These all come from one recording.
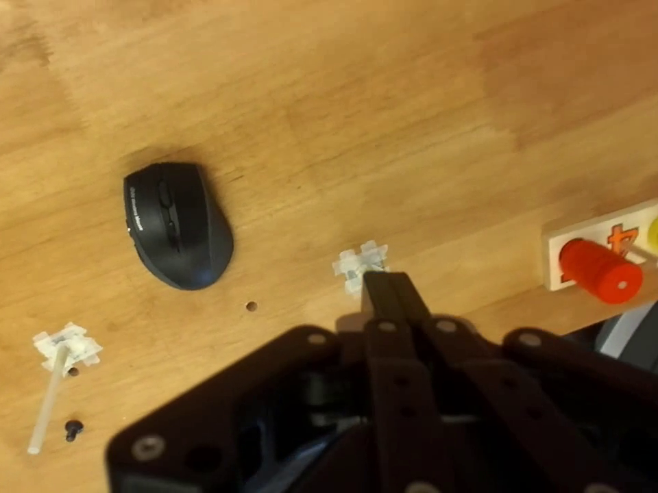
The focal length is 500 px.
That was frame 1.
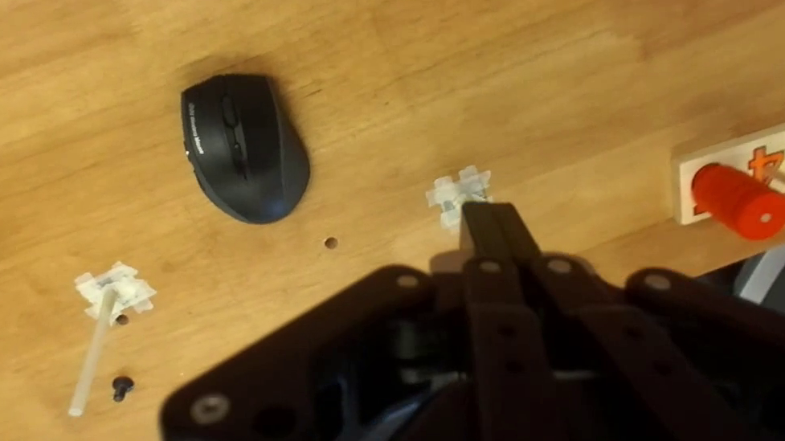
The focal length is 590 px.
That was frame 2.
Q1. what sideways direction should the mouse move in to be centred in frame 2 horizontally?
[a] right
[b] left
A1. a

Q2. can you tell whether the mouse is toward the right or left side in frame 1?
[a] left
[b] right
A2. a

